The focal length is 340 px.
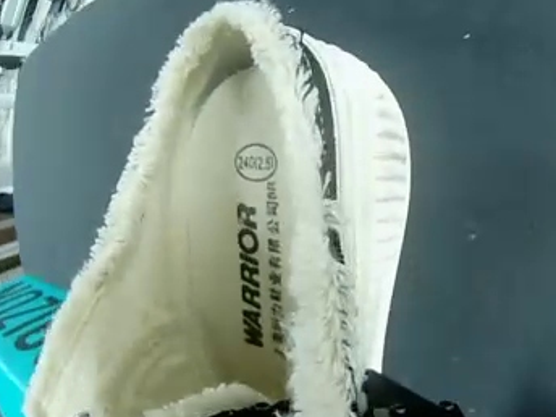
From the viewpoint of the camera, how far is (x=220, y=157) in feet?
0.328

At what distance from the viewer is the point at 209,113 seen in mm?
100

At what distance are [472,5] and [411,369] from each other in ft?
0.824

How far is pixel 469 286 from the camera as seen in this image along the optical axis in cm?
18.4

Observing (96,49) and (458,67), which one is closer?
(458,67)

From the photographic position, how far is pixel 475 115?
0.171 metres

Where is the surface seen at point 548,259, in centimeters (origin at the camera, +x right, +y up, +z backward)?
(16.2, -2.7, -15.8)

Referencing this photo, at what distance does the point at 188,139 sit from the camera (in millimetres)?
102

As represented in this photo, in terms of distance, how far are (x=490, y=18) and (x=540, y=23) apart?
34mm

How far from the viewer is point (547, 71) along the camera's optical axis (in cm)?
14.6

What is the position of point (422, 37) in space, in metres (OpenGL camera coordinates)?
(0.082, 0.108, -0.178)

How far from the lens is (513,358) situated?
6.81 inches

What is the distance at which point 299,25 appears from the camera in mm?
212

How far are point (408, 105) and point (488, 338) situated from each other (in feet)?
0.525

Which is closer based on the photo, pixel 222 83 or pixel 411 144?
pixel 222 83

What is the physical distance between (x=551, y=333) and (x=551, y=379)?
0.040 meters

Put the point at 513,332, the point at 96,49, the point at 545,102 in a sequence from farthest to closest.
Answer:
the point at 96,49
the point at 513,332
the point at 545,102
